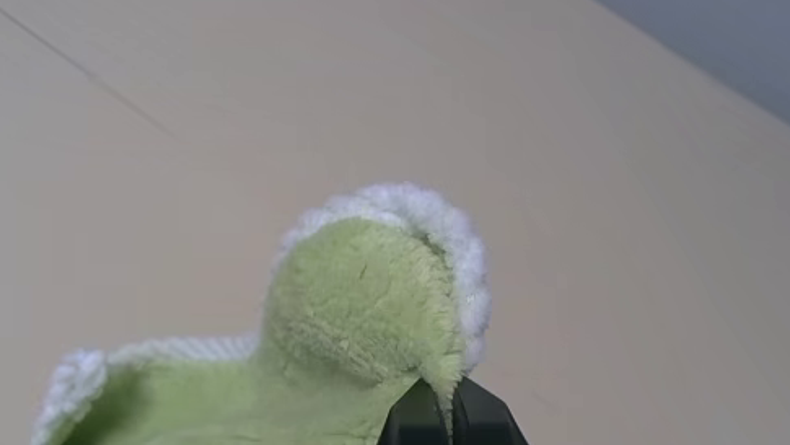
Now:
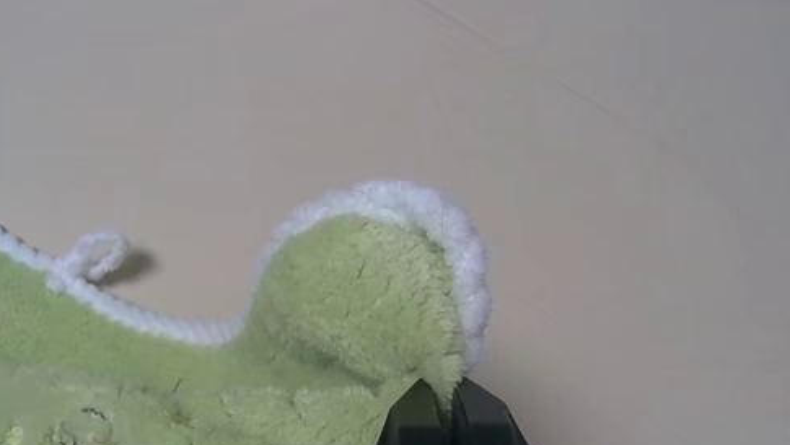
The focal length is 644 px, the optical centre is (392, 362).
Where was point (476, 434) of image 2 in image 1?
on the gripper
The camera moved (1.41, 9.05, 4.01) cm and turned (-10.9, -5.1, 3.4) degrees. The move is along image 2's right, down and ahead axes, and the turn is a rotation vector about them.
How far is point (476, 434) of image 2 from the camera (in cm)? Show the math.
Same point in image 1: it moves with the camera, so can't triangulate
Depth by eye ≈ 10.4 cm
